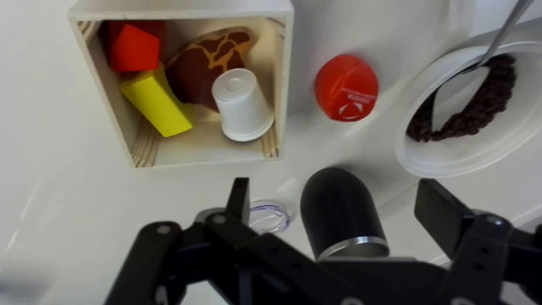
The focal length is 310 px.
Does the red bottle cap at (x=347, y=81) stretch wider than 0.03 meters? yep
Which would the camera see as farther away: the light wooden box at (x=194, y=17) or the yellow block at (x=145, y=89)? The yellow block is more distant.
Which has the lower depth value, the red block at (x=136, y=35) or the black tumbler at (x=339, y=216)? Pretty sure it's the red block.
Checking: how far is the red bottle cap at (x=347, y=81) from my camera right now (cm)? Its depth is about 25.5 centimeters.
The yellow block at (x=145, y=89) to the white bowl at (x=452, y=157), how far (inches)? Close to 12.6 inches.
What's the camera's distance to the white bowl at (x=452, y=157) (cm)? About 34.5 centimeters from the camera.
